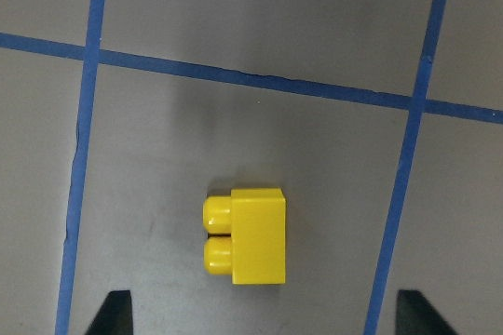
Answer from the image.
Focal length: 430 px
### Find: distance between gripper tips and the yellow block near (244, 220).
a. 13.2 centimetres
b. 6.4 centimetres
a. 13.2 centimetres

